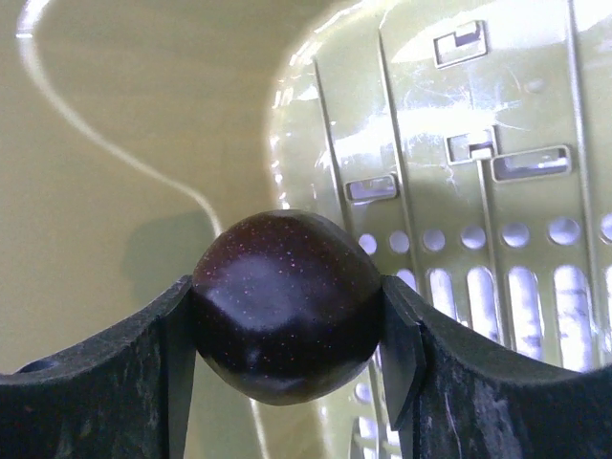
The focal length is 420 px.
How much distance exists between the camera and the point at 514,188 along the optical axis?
0.150 meters

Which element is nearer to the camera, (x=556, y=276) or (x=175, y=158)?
(x=556, y=276)

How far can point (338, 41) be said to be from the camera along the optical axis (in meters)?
0.177

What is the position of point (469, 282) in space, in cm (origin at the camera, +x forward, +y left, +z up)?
(16.8, -6.7, -2.2)

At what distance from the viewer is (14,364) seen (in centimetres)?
12.7

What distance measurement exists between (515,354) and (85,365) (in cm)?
7.7

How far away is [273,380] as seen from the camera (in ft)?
0.385

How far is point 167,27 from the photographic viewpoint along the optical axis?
143 millimetres

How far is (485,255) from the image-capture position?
0.161 metres

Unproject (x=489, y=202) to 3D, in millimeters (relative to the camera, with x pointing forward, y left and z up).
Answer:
(156, -70, 10)

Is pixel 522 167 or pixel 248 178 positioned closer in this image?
pixel 522 167

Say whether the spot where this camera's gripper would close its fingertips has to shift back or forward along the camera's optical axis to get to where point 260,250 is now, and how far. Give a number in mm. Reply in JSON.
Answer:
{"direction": "back", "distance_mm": 26}

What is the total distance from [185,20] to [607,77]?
0.459 ft

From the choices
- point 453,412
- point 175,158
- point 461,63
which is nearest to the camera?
point 453,412

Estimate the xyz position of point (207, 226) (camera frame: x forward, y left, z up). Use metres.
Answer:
(0.186, 0.044, 0.001)

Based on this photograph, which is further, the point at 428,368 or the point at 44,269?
the point at 44,269

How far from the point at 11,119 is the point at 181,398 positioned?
95 millimetres

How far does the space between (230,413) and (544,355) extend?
0.135 metres

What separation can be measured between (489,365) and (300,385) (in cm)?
6.4

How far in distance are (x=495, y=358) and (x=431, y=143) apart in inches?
4.27

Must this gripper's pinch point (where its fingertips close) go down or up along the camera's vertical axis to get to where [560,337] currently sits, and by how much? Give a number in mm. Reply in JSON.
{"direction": "down", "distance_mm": 21}

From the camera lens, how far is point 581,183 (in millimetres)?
137

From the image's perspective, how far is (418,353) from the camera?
8.9 cm

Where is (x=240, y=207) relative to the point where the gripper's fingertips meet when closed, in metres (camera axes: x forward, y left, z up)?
(0.050, 0.027, 0.030)

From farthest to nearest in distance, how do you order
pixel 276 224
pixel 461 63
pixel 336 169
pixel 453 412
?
pixel 336 169, pixel 461 63, pixel 276 224, pixel 453 412

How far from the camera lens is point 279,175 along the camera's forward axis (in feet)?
0.694

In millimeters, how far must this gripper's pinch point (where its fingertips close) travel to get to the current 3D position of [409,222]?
60
